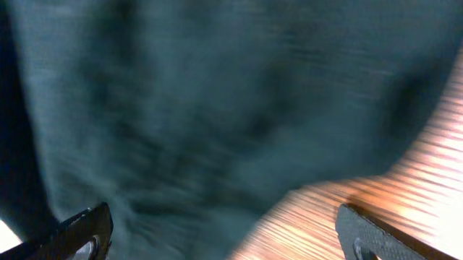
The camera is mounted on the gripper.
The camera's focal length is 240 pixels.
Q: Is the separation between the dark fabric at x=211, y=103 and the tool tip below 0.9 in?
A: no
